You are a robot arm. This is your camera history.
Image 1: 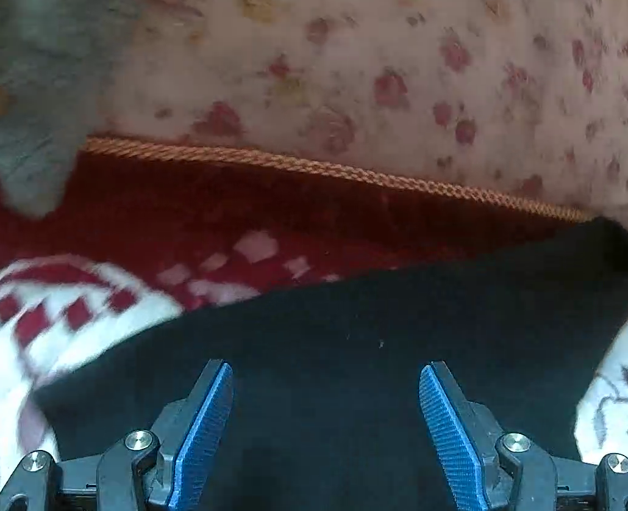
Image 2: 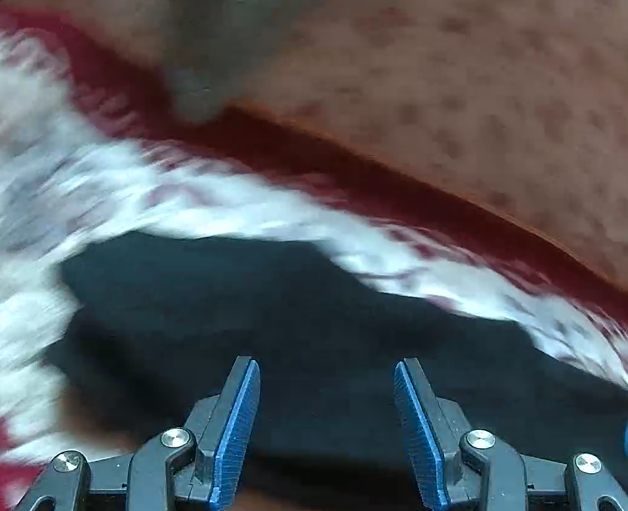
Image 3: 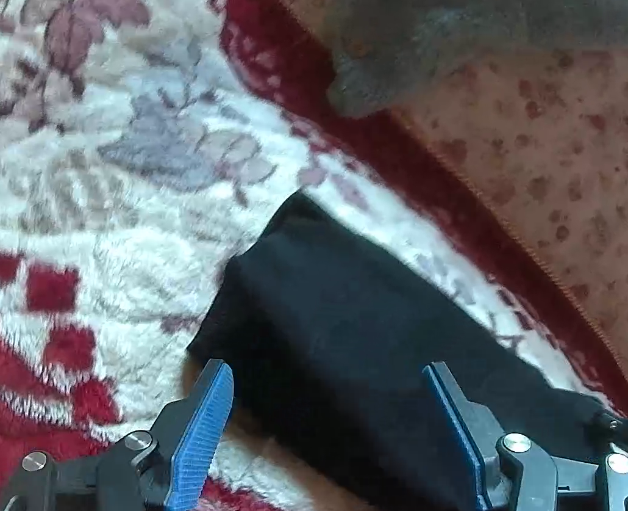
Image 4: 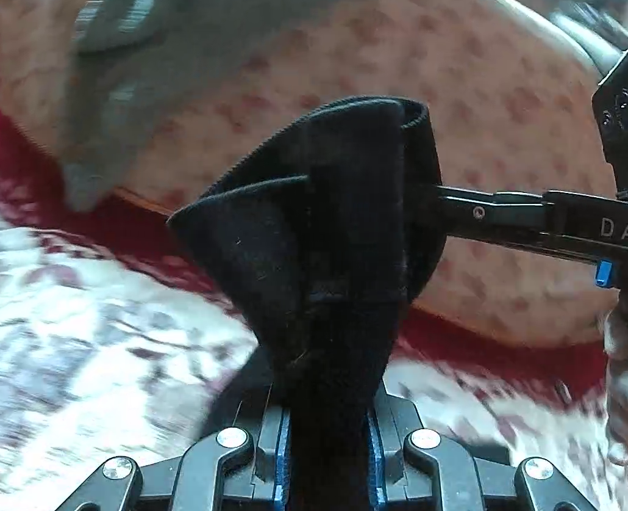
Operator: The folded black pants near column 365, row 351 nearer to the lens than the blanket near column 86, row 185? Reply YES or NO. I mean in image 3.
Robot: YES
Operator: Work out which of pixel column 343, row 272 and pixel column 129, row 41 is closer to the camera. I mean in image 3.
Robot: Pixel column 343, row 272 is the nearer one.
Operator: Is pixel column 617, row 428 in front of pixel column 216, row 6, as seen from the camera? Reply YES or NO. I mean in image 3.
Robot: YES
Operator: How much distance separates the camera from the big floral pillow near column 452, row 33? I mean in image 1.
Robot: I'd say 220 millimeters.
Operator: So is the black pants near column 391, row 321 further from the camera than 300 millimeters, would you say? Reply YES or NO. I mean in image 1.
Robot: NO
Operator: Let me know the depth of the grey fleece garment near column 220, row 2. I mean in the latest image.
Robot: The camera is 422 millimeters from the grey fleece garment near column 220, row 2.
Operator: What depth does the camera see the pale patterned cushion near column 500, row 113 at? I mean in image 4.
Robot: 490 millimeters, roughly.
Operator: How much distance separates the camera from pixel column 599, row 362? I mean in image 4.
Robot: Its depth is about 450 millimeters.
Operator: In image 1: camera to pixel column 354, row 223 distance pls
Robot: Estimated at 259 millimeters.
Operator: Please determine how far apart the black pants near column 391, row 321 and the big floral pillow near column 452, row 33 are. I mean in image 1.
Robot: ~203 millimeters
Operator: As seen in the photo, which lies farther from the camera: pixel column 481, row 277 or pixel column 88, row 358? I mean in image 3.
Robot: It would be pixel column 481, row 277.
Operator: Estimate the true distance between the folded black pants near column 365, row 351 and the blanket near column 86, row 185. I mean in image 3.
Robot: Just about 181 millimeters.
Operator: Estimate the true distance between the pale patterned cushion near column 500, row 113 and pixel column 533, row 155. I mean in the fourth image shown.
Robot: I get 90 millimeters.
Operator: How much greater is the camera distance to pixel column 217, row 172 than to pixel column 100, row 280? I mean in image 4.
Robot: Depth difference is 116 millimeters.
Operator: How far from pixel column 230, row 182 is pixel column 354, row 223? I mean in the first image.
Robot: About 89 millimeters apart.
